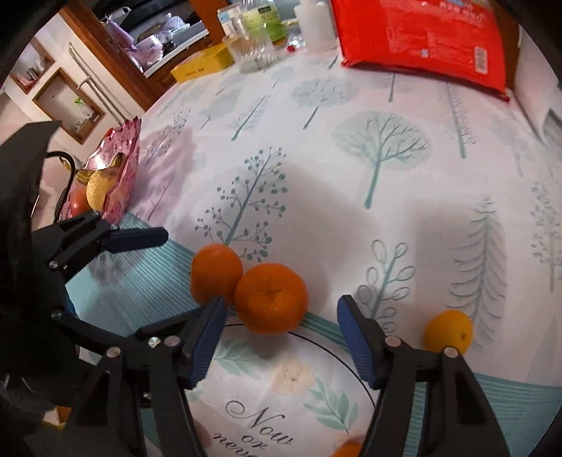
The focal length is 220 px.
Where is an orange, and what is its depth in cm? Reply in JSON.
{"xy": [270, 295], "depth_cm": 11.6}
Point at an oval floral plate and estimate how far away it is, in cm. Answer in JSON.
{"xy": [291, 394], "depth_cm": 12.3}
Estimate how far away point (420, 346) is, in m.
0.110
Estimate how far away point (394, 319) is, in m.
0.123
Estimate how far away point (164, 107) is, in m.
0.365
